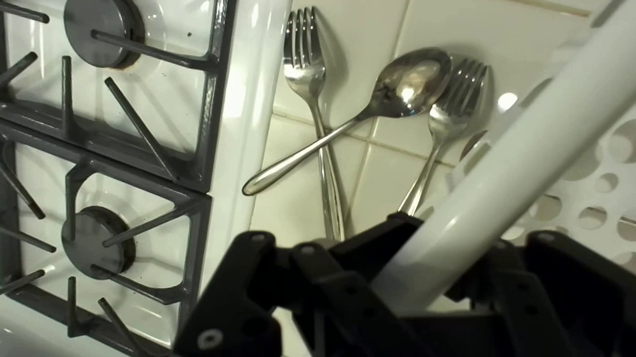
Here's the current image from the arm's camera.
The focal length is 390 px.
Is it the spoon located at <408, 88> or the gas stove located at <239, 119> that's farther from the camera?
the gas stove

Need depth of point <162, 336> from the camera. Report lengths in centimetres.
45.7 cm

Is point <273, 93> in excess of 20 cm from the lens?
yes

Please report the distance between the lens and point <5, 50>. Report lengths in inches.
15.6 in

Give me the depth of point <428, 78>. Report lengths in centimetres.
24.3 cm

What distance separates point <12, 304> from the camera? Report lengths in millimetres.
486 mm

